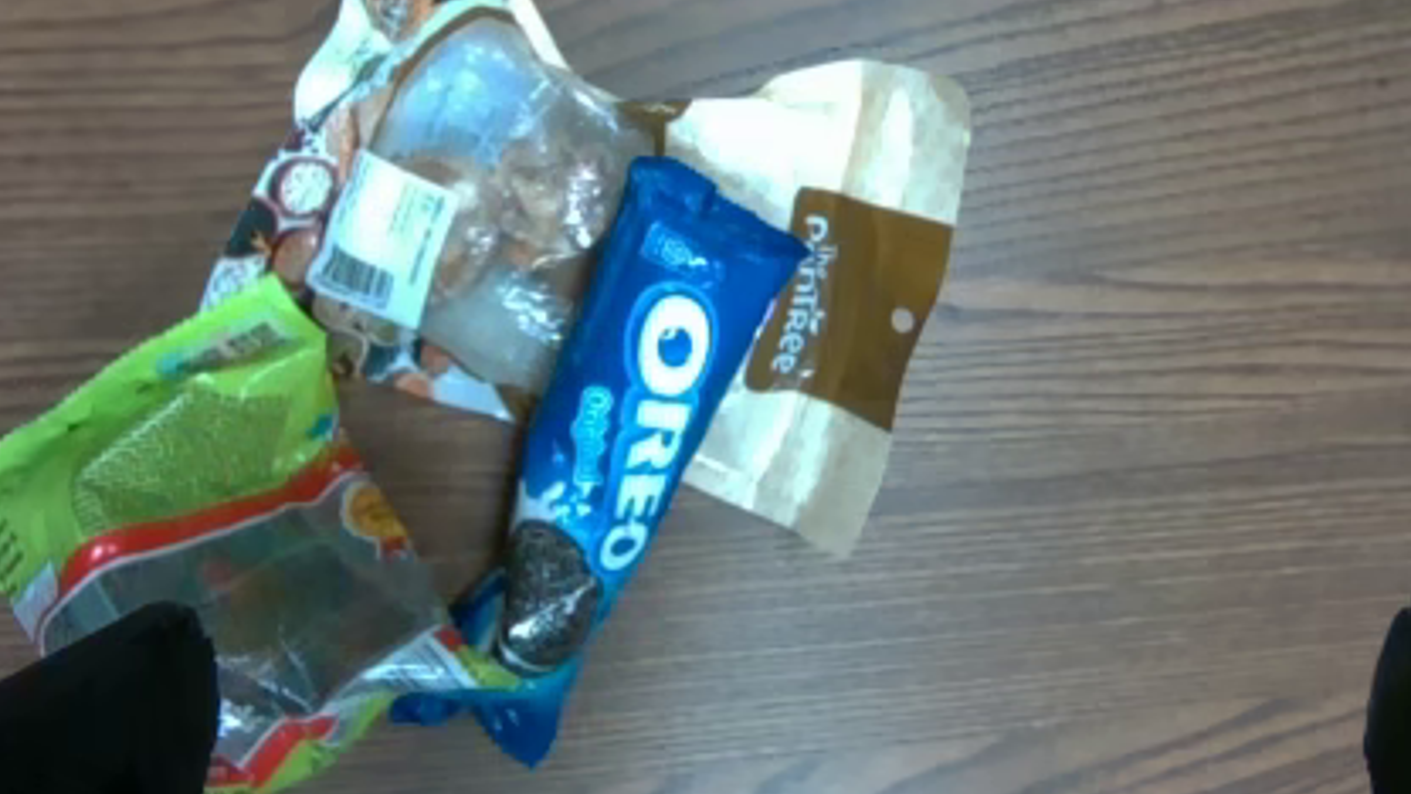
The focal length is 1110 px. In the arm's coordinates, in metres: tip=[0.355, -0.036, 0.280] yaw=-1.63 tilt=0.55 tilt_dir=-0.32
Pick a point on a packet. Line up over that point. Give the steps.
Packet: at (429, 205)
Where the gripper would land: (649, 451)
Offset right in the image ≈ -0.067 m
Offset up in the image ≈ 0.072 m
Image right, in the arm's axes = (cos(yaw), sin(yaw)) = (cos(-1.63), sin(-1.63)) = (-0.059, -0.998)
Image up, in the arm's axes = (-sin(yaw), cos(yaw)) = (0.998, -0.059)
Move = offset right · image right + offset up · image up = -0.067 · (-0.059, -0.998) + 0.072 · (0.998, -0.059) = (0.076, 0.063) m
New position = tip + move = (0.355, -0.036) + (0.076, 0.063) = (0.431, 0.027) m
Distance to move = √(0.076² + 0.063²) = 0.099 m
Lined up already (within 0.02 m)? 0.099 ≥ 0.02, so no
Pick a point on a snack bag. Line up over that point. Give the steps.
Snack bag: at (181, 493)
Where the gripper would land: (649, 451)
Offset right in the image ≈ -0.131 m
Offset up in the image ≈ -0.013 m
Image right, in the arm's axes = (cos(yaw), sin(yaw)) = (cos(-1.63), sin(-1.63)) = (-0.059, -0.998)
Image up, in the arm's axes = (-sin(yaw), cos(yaw)) = (0.998, -0.059)
Move = offset right · image right + offset up · image up = -0.131 · (-0.059, -0.998) + (-0.013) · (0.998, -0.059) = (-0.005, 0.132) m
New position = tip + move = (0.355, -0.036) + (-0.005, 0.132) = (0.350, 0.096) m
Distance to move = √((-0.005)² + 0.132²) = 0.132 m
Lined up already (within 0.02 m)? 0.132 ≥ 0.02, so no
